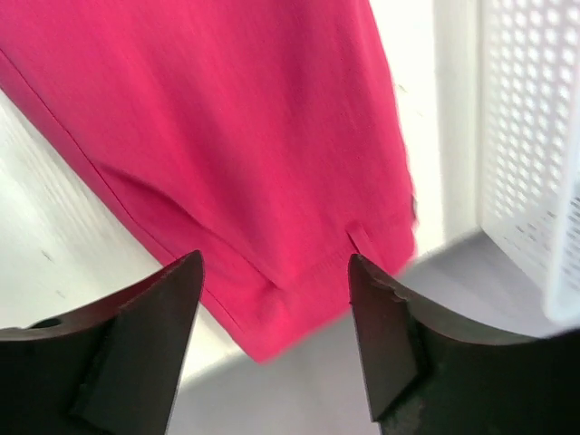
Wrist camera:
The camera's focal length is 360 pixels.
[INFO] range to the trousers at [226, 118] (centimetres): 21.5
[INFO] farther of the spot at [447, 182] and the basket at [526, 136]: spot at [447, 182]
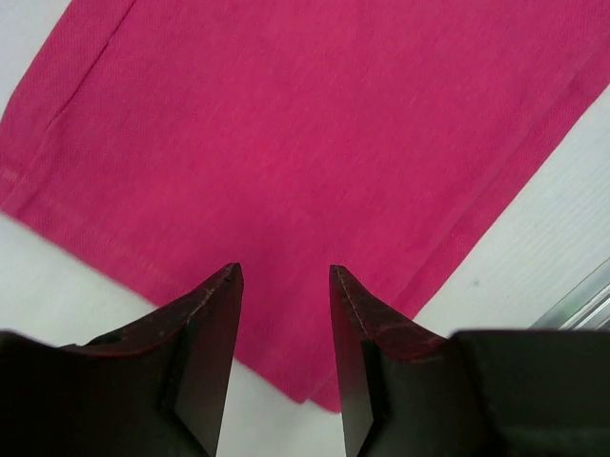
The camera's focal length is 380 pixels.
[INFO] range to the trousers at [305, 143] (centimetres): 19.1
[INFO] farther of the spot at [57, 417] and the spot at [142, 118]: spot at [142, 118]
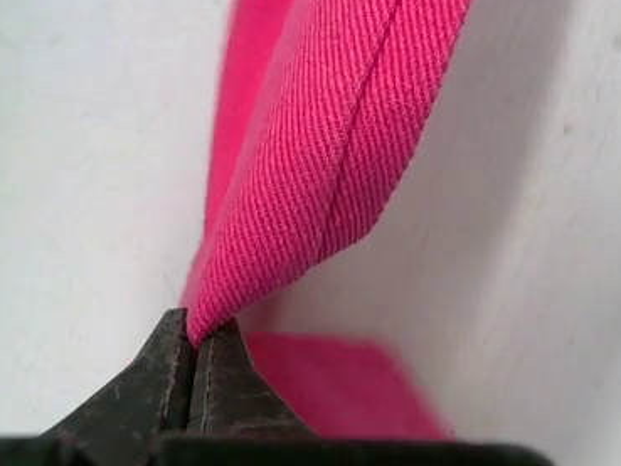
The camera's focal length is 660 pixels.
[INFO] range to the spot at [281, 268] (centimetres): 12.7
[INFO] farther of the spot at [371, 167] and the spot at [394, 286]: spot at [394, 286]
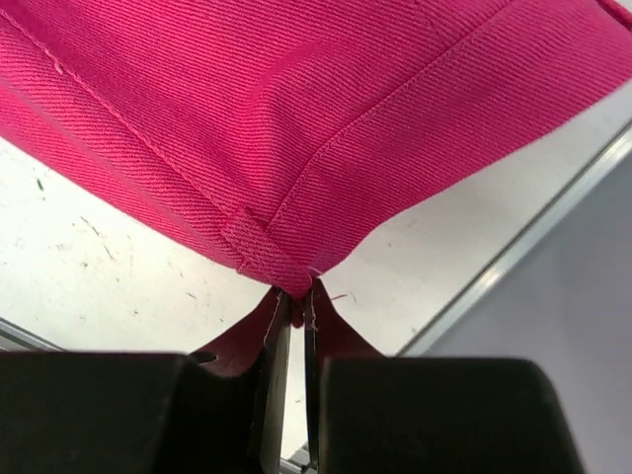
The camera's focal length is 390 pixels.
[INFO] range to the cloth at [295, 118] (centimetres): 12.8
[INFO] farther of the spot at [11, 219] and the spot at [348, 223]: spot at [11, 219]
